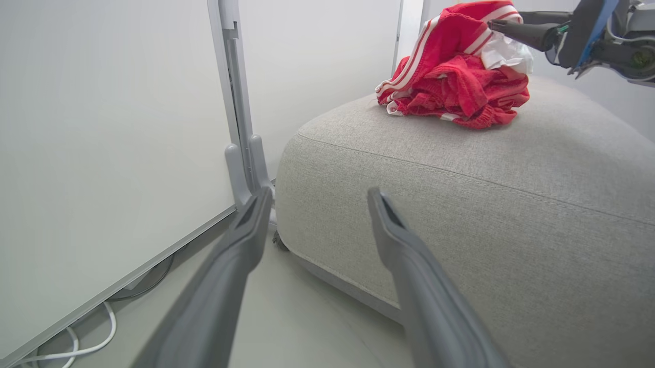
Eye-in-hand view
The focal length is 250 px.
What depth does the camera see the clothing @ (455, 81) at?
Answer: about 30.0cm
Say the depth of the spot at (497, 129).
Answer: about 32.2cm
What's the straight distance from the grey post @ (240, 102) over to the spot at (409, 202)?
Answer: about 47.7cm
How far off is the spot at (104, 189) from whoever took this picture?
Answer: about 39.7cm
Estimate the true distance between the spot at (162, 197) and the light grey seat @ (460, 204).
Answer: about 51.6cm
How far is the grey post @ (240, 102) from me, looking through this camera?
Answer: about 59.7cm
